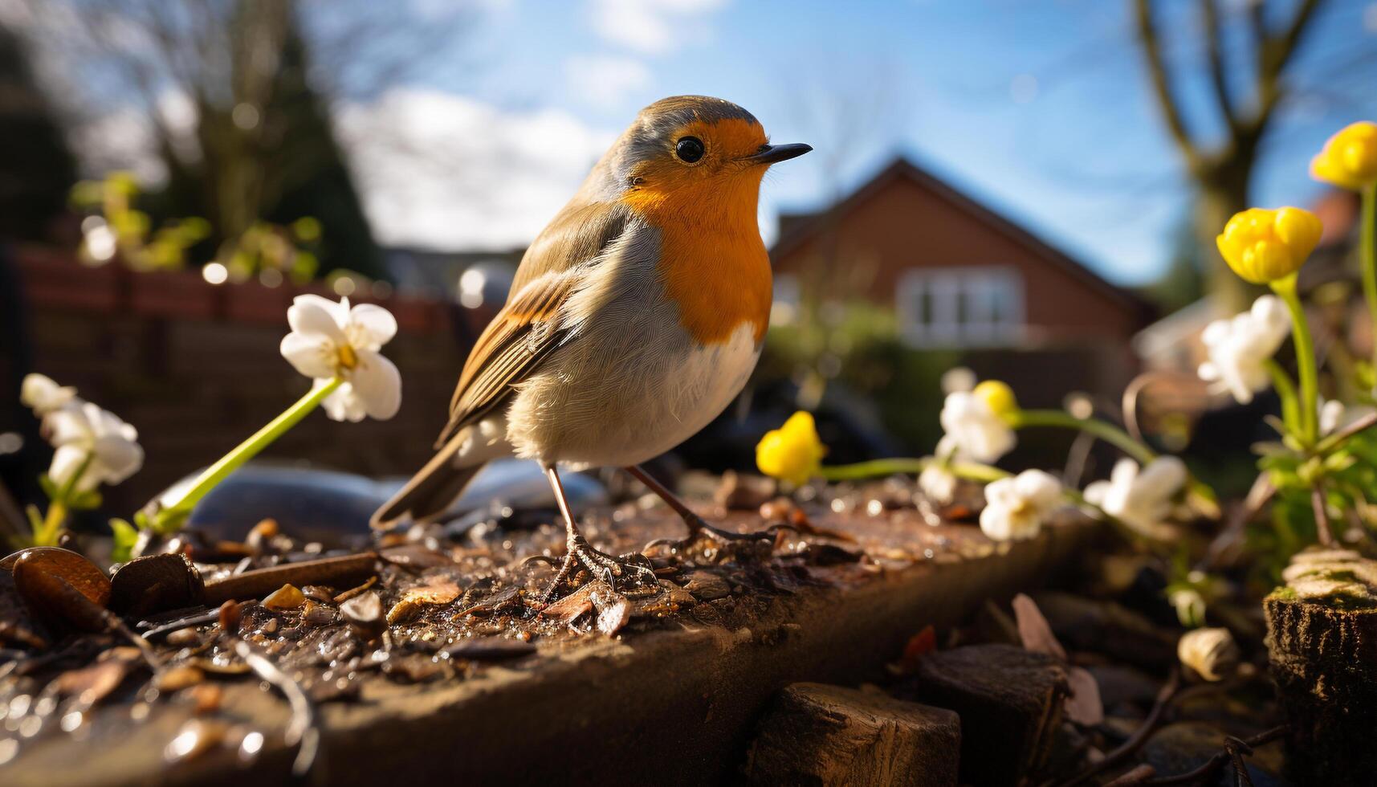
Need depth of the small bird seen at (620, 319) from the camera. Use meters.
I'd say 0.226 m.

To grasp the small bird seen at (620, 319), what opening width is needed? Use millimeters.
It measures about 60 mm.

